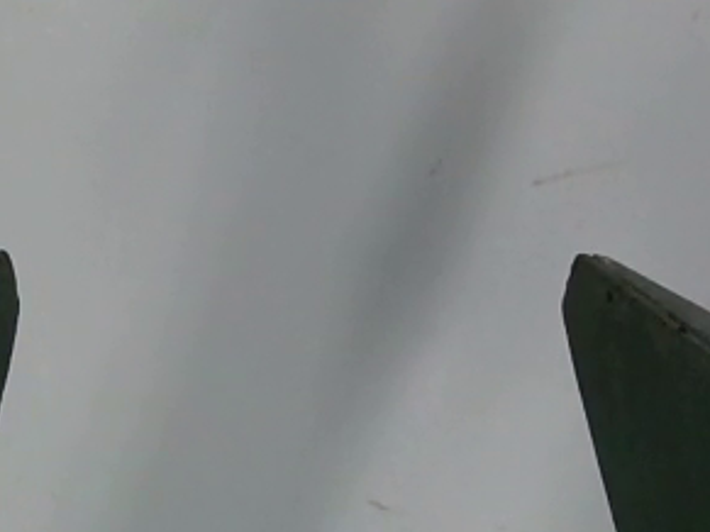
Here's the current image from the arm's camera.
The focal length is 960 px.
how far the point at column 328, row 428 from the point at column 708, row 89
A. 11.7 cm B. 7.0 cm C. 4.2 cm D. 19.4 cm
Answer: D.
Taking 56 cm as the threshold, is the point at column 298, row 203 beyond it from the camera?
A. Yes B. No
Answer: B.
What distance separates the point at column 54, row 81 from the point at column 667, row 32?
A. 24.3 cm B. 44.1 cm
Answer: A.
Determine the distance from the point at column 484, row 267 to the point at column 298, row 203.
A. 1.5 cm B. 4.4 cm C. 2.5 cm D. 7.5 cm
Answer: D.
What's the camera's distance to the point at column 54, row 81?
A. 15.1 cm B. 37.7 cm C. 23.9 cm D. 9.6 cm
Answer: B.
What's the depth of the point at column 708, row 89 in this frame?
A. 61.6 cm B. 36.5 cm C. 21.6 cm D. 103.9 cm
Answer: B.
